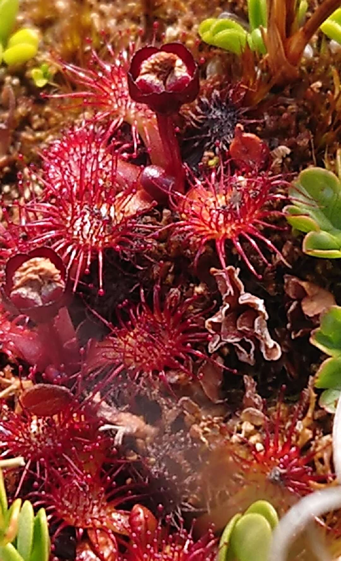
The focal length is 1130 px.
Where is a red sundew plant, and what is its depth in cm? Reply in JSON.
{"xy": [86, 203], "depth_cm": 8.2}
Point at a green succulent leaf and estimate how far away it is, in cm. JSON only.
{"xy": [223, 34], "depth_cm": 8.4}
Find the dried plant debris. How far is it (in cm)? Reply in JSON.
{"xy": [240, 320], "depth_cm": 7.9}
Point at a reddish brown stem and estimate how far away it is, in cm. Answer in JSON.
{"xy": [171, 150], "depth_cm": 8.2}
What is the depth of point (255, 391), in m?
0.079
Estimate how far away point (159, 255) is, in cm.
8.3
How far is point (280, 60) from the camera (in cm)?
8.4
